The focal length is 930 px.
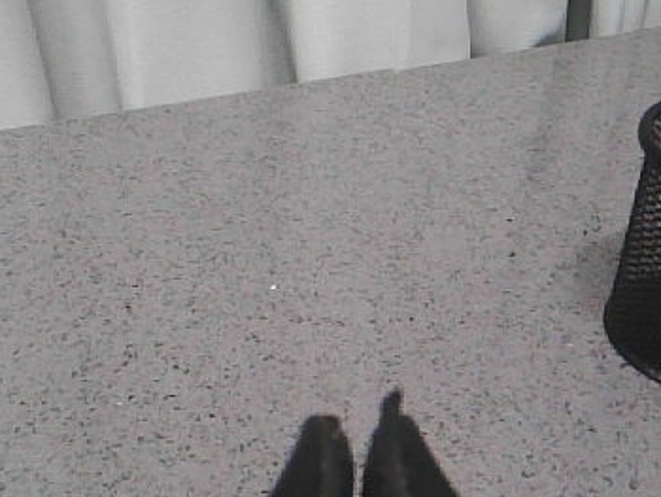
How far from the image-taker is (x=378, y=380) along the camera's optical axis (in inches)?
15.06

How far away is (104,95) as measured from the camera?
1.902ft

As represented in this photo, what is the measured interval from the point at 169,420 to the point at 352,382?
0.243 feet

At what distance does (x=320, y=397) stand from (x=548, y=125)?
0.893 feet

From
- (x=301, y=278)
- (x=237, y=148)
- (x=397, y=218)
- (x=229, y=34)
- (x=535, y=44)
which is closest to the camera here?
(x=301, y=278)

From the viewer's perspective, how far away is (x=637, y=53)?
25.61 inches

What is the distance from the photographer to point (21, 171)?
0.51 meters

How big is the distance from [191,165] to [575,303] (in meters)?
0.23

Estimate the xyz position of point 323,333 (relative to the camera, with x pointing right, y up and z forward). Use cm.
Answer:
(-0.3, -3.7, 40.6)

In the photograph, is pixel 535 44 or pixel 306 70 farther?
pixel 535 44

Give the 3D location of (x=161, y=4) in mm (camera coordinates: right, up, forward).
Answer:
(-98, 142, 543)

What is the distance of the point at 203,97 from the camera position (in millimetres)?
590

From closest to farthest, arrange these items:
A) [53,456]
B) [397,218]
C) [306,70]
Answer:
[53,456] → [397,218] → [306,70]

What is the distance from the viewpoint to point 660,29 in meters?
0.69

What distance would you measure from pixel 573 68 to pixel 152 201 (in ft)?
1.02

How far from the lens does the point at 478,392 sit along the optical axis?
1.237 ft

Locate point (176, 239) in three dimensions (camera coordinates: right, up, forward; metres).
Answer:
(-0.076, 0.005, 0.462)

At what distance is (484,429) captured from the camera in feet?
1.18

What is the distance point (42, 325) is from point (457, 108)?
29.6cm

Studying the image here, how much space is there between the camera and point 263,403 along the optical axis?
37.2 centimetres

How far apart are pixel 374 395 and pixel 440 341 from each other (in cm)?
4.5

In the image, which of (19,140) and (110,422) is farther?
(19,140)
